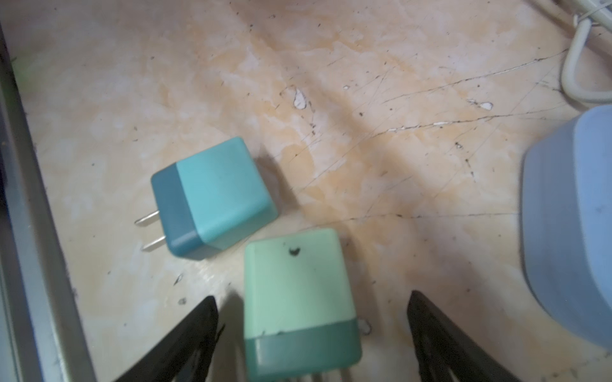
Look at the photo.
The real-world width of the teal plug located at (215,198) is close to 5 cm.
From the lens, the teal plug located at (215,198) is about 9 cm away.
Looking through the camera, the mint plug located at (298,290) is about 8 cm away.
